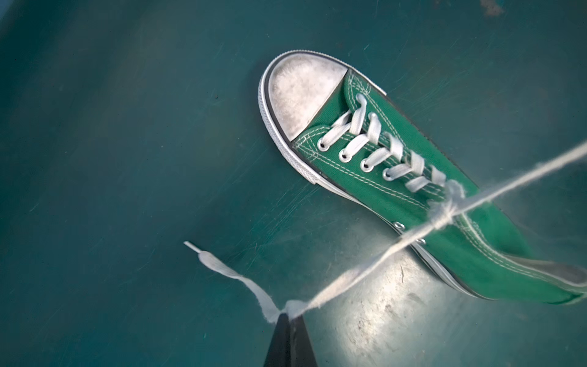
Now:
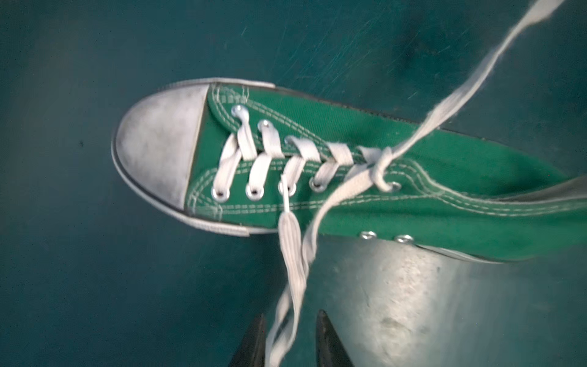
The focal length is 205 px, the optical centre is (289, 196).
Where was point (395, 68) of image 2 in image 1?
[473, 115]
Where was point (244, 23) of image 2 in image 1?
[368, 40]
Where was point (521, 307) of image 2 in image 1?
[507, 312]
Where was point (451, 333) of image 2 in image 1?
[454, 315]
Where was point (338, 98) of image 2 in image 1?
[424, 123]
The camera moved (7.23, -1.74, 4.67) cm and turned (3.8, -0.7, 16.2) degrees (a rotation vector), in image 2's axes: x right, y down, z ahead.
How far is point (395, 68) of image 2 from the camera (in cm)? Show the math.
Same point in image 1: (473, 115)
Lens distortion: small, but non-square pixels can throw off triangulation
Depth by eye ≈ 14.9 cm
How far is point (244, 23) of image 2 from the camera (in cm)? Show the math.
Same point in image 1: (368, 40)
Lens distortion: small, but non-square pixels can throw off triangulation
Depth by eye ≈ 15.6 cm
